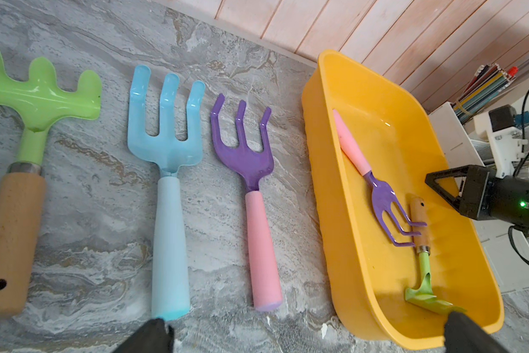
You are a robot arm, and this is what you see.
To line the pale blue rake located at (169, 176) up vertically with the small green hand rake located at (423, 261) in the picture, must the pale blue rake located at (169, 176) slide to the left? Format: JSON
Answer:
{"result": "no"}
Suppose a fan blew on the small green hand rake located at (423, 261) from the side that faces the centre of the picture. Which way would it get pushed, left or right? Format: JSON
Answer:
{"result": "right"}
Measuring each object's horizontal distance from the right edge of the image, which is farther, the pale blue rake located at (169, 176) or the purple hand rake located at (375, 186)? Format: JSON
Answer:
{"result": "the pale blue rake"}
Considering only the pale blue rake located at (169, 176) and the small green hand rake located at (423, 261), is the small green hand rake located at (423, 261) in the foreground or the background? Format: JSON
Answer:
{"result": "the background"}
If this photo were flipped top-to-bottom, on which side would the purple hand rake located at (375, 186) appear, right or left? Format: JSON
Answer:
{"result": "right"}
Someone ordered these by distance from the lens, farthest first: the purple hand rake located at (375, 186), then the pale blue rake located at (169, 176). Is that correct or wrong? Format: JSON
Answer:
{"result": "correct"}
